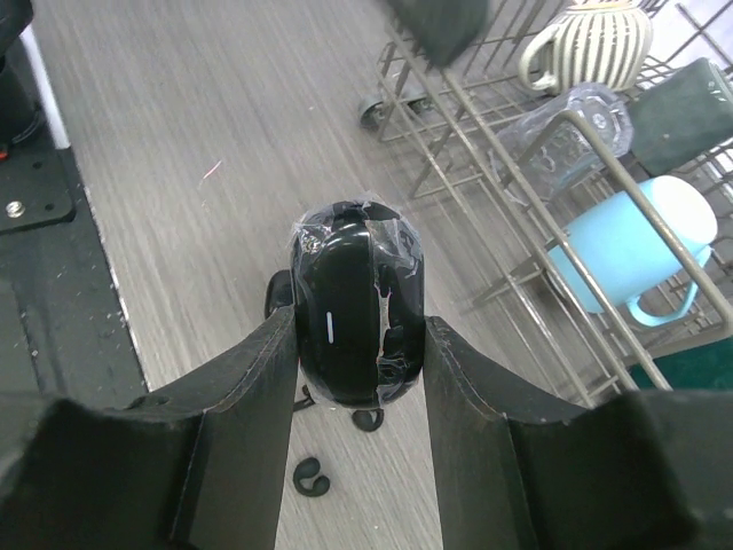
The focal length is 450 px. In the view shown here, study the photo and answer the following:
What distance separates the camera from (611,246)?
334 mm

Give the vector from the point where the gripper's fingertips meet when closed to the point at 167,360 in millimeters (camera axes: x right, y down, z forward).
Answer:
(-140, 43, 169)

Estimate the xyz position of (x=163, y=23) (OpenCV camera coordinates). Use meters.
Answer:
(-0.206, -0.252, 0.445)

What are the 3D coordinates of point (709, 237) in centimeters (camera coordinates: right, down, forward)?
(23.9, -2.6, 31.0)

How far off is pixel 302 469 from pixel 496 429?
0.272 metres

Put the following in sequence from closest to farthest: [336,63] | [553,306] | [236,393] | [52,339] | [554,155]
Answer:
[236,393] → [52,339] → [554,155] → [553,306] → [336,63]

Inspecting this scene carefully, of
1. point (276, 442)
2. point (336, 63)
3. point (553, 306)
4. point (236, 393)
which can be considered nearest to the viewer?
point (236, 393)

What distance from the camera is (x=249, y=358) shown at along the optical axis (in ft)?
0.329

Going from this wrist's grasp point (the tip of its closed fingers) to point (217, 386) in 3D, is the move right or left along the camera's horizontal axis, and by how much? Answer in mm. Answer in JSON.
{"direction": "left", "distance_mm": 26}

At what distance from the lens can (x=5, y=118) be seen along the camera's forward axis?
32.5 cm

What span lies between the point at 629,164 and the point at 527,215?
151 millimetres

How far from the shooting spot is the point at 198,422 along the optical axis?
0.198 ft

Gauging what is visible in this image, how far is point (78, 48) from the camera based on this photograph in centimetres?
40.7

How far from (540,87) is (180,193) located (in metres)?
0.359

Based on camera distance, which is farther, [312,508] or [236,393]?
[312,508]

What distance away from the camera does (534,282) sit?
0.430 m

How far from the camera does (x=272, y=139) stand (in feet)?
1.384

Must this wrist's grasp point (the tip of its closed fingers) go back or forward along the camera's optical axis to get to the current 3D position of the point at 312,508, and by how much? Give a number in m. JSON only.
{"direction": "forward", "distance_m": 0.154}

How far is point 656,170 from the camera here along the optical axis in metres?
0.462

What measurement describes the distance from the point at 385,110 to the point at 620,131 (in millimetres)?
216

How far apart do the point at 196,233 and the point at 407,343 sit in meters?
0.282

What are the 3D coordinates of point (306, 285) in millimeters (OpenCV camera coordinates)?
(-17, 3, 125)

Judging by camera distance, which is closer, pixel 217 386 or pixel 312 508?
pixel 217 386

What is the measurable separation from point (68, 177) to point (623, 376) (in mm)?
419

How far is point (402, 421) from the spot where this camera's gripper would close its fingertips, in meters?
0.219

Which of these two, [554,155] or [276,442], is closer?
[276,442]

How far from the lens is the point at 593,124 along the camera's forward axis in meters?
0.351
